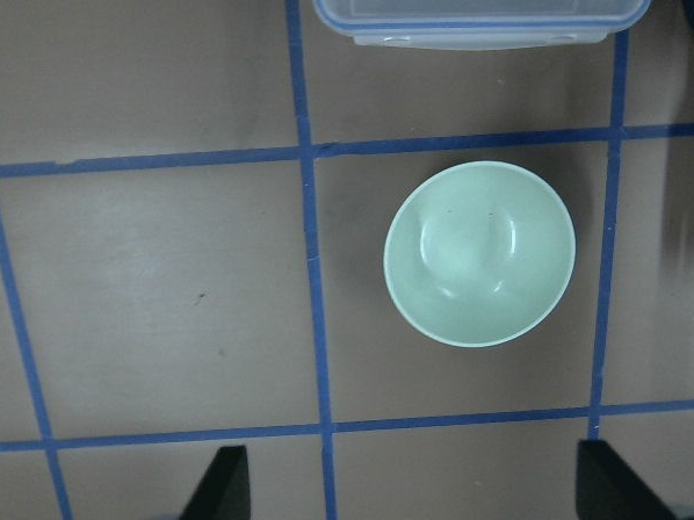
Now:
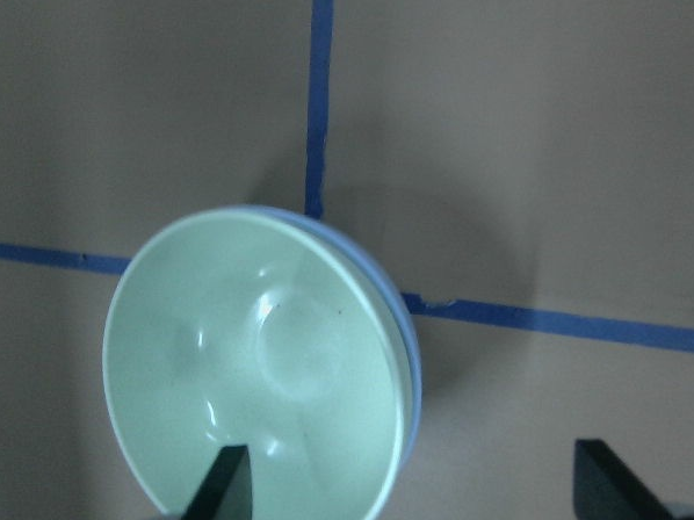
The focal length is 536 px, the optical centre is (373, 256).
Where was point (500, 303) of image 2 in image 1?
[100, 158]
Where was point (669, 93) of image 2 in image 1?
[152, 27]
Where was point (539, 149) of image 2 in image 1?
[96, 64]
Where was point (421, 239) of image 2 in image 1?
[45, 127]
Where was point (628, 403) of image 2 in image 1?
[182, 201]
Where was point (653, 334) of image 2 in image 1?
[183, 160]
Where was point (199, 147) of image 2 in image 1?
out of view
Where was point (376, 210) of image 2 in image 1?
[13, 114]
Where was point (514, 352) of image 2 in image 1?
[116, 185]
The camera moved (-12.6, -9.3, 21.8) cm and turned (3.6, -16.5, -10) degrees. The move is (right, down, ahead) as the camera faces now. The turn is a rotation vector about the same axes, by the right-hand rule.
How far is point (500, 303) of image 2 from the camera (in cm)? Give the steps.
Match in image 1: (100, 158)
Lens distortion: small
With the camera's turn undone = (100, 158) rotated by (-3.6, 16.5, 10) degrees = (291, 171)
Disparity in x = 291 - 500 = -209 px
Pixels from centre = 291 - 373 = -82 px
Depth = (focal length * move right - pixels from centre * move ahead) / disparity = (536 * (-12.6) - (-82) * 21.8) / (-209) = (-6753.6 - (-1787.6)) / (-209) = -4966 / (-209) = 23.8 cm
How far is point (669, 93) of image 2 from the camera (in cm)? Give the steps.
Match in image 1: (152, 27)
Lens distortion: small
With the camera's turn undone = (152, 27) rotated by (-3.6, 16.5, 10) degrees = (356, 59)
Disparity in x = 356 - 669 = -313 px
Pixels from centre = 356 - 373 = -17 px
Depth = (focal length * move right - pixels from centre * move ahead) / disparity = (536 * (-12.6) - (-17) * 21.8) / (-313) = (-6753.6 - (-370.6)) / (-313) = -6383 / (-313) = 20.4 cm
